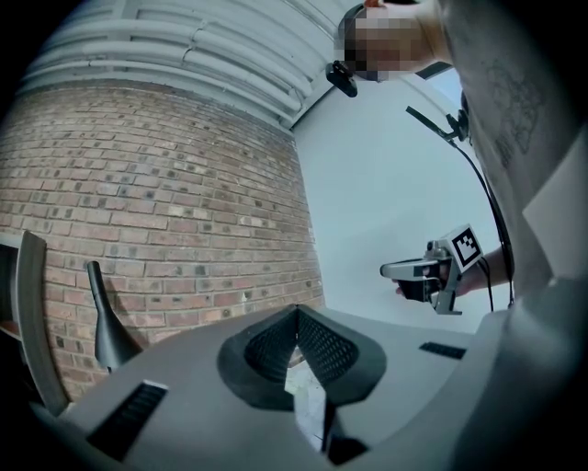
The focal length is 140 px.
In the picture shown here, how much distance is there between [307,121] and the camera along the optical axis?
1.166 meters

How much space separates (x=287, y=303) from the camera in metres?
0.679

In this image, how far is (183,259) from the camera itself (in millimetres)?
439

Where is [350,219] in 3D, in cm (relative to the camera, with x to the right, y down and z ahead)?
(33.9, -9.8, 79.2)

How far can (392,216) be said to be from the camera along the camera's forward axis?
2.003ft

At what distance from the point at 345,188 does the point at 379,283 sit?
598 millimetres

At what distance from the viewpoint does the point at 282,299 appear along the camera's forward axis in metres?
0.666

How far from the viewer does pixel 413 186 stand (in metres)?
0.532

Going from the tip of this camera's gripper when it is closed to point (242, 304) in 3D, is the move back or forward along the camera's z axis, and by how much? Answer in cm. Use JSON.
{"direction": "forward", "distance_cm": 42.3}

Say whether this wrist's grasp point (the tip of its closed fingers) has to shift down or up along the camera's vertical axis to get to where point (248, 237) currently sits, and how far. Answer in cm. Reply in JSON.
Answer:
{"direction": "up", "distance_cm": 4.4}

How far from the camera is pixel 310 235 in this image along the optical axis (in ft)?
3.146

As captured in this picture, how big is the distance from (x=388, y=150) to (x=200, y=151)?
103.6cm

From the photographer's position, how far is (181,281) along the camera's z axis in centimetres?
41.4

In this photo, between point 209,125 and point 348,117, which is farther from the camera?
point 348,117

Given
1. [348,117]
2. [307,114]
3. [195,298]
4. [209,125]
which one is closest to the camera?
[195,298]

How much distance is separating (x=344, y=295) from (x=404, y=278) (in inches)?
25.00

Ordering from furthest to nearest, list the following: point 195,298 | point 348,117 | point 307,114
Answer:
point 307,114
point 348,117
point 195,298

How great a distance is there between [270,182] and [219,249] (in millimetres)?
538

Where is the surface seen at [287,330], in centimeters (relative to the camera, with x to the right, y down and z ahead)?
(-0.5, 7.2, 9.4)

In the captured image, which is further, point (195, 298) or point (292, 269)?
point (292, 269)

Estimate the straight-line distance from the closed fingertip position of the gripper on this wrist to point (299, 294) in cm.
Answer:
69.3

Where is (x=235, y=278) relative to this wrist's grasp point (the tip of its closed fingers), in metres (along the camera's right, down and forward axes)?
(-0.256, 0.128, 0.443)

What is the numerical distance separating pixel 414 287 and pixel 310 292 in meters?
0.640

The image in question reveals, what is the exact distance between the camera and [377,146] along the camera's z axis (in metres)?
0.674

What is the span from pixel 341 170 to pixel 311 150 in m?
0.409

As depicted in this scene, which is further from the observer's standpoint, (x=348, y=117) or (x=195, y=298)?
(x=348, y=117)

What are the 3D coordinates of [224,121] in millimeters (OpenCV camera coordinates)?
(-485, -801, 751)
